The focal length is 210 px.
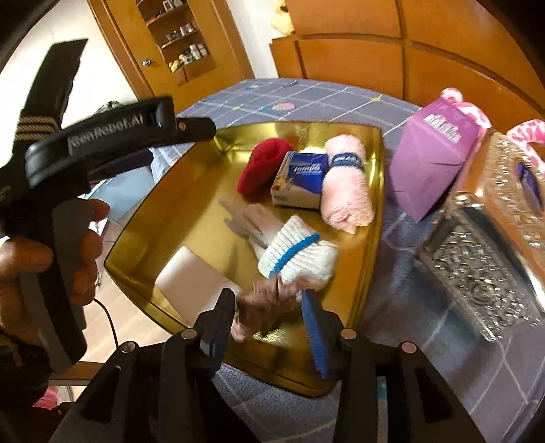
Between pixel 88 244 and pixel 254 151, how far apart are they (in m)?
0.215

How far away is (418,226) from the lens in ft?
0.571

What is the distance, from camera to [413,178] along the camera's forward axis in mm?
151

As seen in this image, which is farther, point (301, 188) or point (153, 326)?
point (153, 326)

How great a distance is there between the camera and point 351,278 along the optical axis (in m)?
0.164

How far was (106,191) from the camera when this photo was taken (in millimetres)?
1127

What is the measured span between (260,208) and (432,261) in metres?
0.152

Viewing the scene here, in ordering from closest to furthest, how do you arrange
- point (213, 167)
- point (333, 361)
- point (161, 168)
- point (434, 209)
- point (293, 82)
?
point (333, 361), point (434, 209), point (213, 167), point (161, 168), point (293, 82)

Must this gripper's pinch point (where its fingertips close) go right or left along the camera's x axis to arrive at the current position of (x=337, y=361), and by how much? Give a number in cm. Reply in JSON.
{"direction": "right", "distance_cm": 2.5}

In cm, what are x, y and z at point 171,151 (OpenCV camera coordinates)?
(-23.1, -20.8, 43.7)

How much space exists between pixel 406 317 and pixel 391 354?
0.093 metres

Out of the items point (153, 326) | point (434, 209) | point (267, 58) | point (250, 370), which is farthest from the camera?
point (267, 58)

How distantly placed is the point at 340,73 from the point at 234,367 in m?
0.698

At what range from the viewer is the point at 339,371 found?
6.3 centimetres

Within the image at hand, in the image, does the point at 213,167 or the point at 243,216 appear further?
the point at 213,167

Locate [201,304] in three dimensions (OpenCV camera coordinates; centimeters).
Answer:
(-5.8, 5.9, 17.1)

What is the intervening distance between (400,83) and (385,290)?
0.500 metres

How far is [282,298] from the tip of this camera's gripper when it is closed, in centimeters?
1.3

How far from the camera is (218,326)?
8.2 cm

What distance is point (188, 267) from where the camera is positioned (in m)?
0.198

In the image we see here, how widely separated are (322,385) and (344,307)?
0.065 metres

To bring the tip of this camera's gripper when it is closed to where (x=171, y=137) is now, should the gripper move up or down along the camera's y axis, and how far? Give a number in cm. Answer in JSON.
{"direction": "up", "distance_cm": 8.9}

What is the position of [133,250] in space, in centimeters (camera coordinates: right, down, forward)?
(-17.9, 1.7, 23.9)

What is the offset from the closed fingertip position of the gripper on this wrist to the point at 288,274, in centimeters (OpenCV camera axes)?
(1.4, -1.0, 1.5)

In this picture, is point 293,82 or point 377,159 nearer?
point 377,159

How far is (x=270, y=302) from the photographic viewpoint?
0.138m

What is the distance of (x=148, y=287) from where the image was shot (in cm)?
22.4
